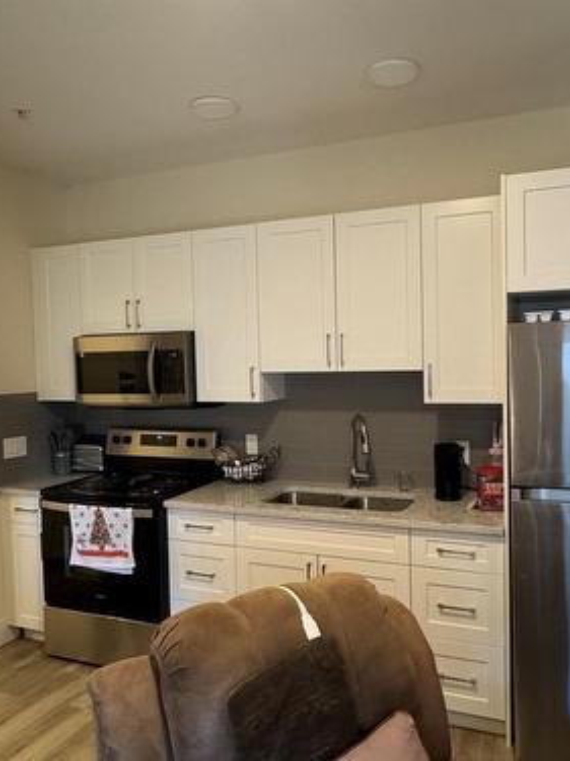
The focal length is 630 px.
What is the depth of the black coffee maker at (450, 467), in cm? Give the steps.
Edge pixels: (449, 441), (449, 501)
Actual span ≈ 28.8 cm
Span in the image = 501 - 441 = 60 px
Distance = focal length * actual span / span in the image = 630 * 28.8 / 60 = 302.4 cm
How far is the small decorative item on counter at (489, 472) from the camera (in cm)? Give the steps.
Edge pixels: (496, 423), (494, 511)
Actual span ≈ 39.3 cm
Span in the image = sqrt((496 - 494)^2 + (511 - 423)^2) = 88 px
Distance = focal length * actual span / span in the image = 630 * 39.3 / 88 = 281.4 cm
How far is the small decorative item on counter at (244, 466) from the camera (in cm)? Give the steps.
Edge pixels: (215, 461), (278, 460)
Actual span ≈ 35.6 cm
Span in the image = sqrt((278 - 215)^2 + (461 - 460)^2) = 63 px
Distance = focal length * actual span / span in the image = 630 * 35.6 / 63 = 356.0 cm
